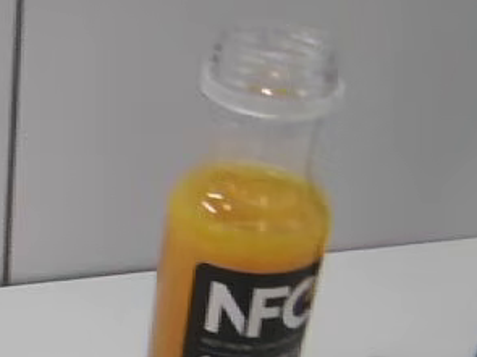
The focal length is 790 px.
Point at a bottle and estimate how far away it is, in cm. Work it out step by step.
Pixel: (248, 215)
Endpoints: (159, 274), (311, 297)
Size in the image = √((311 - 159)² + (297 - 274)²) = 154 px
Actual size ≈ 4.8 cm
Depth = focal length × actual size / size in the image = 790 × 4.8 / 154 = 24.6 cm
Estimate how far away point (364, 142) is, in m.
0.463
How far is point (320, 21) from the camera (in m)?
0.417
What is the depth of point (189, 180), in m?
0.252
